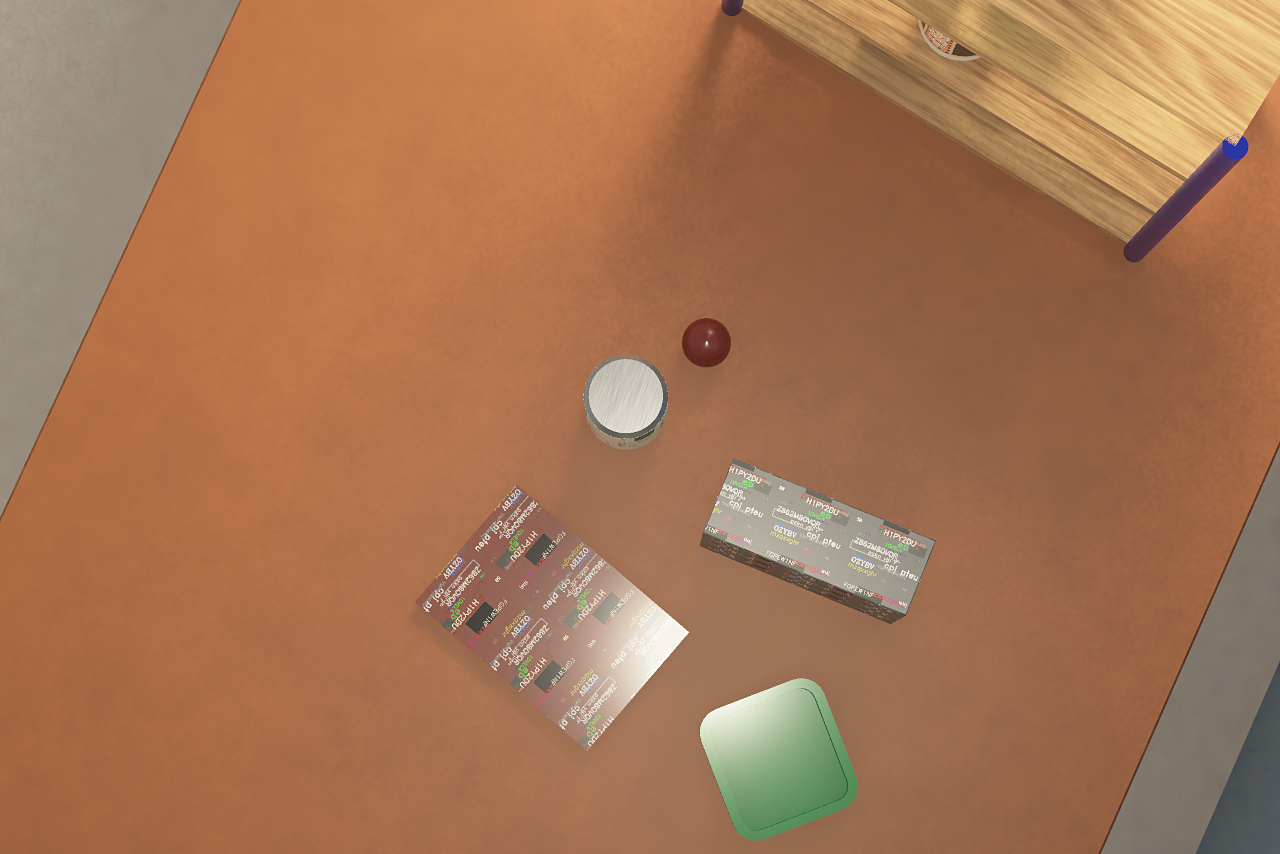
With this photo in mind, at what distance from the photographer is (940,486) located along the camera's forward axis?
131.27 inches

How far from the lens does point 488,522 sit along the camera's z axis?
332.2cm

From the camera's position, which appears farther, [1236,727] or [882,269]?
[1236,727]

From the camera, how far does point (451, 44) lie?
11.036 ft

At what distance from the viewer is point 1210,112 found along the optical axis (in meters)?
2.777

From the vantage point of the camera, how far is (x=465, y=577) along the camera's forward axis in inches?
130.64

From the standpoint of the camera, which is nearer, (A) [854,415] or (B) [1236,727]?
(A) [854,415]

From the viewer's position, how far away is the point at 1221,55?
278.0cm

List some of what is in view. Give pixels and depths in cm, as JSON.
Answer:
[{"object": "ball", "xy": [706, 342], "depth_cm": 330.4}, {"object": "book", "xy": [551, 617], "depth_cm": 331.6}]

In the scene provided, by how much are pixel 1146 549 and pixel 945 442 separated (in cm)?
18.3

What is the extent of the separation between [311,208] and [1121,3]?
82.8cm

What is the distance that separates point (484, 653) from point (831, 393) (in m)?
0.350

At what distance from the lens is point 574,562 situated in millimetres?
3319

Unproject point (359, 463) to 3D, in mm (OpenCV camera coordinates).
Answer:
(-227, 29, 3336)

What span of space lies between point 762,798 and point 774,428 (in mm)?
298

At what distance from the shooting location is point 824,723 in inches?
130.32

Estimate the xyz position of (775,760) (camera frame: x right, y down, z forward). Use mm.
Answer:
(109, 268, 3314)

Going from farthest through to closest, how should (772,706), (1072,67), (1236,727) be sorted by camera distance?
(1236,727)
(772,706)
(1072,67)
